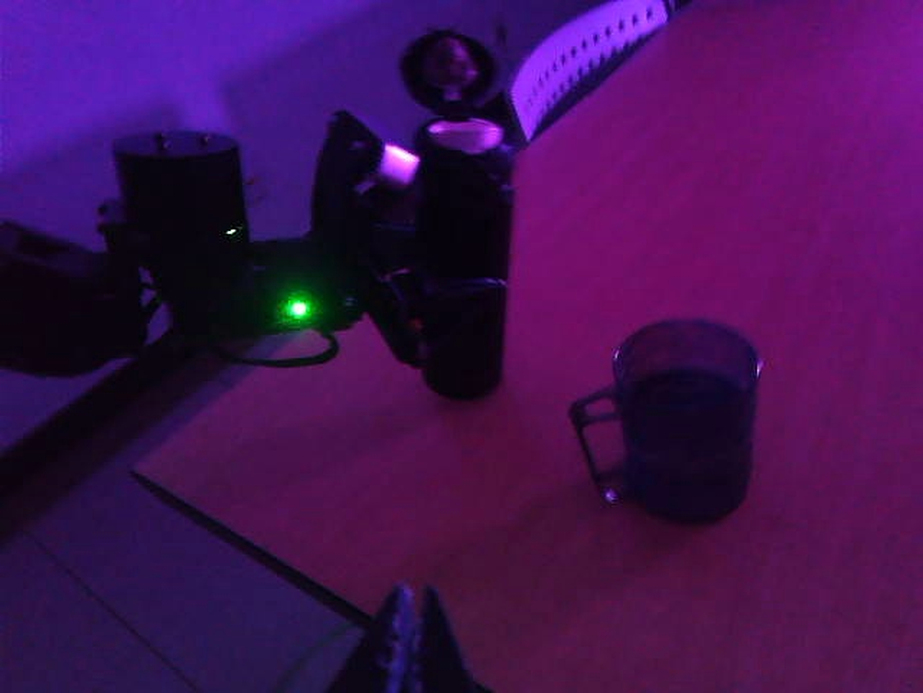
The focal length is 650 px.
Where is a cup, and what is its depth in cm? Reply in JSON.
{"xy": [681, 397], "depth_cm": 36.0}
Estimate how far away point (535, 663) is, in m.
0.35
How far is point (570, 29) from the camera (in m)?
1.08
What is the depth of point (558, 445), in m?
0.47
